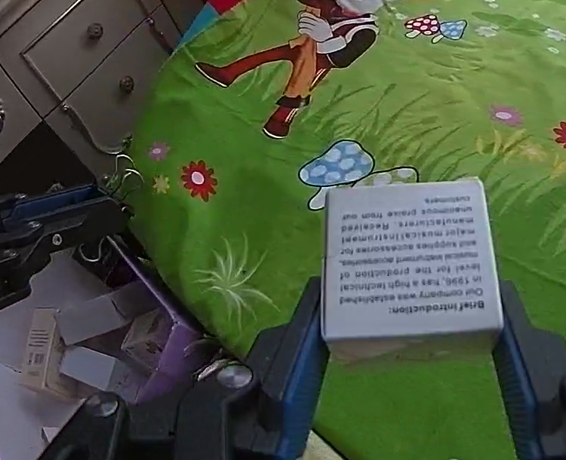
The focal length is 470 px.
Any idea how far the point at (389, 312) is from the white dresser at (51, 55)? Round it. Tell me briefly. approx 0.70 m
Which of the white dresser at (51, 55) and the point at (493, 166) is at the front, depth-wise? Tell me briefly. The point at (493, 166) sits closer.
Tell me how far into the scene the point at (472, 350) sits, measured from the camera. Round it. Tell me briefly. It's roughly 0.10 m from the lens.
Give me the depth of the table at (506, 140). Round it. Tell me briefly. Maybe 0.28 m.
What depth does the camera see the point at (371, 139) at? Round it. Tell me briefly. Roughly 0.34 m from the viewpoint.
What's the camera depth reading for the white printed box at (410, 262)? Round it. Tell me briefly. Its depth is about 0.10 m.
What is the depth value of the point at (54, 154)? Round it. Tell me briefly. The point at (54, 154) sits about 0.70 m away.
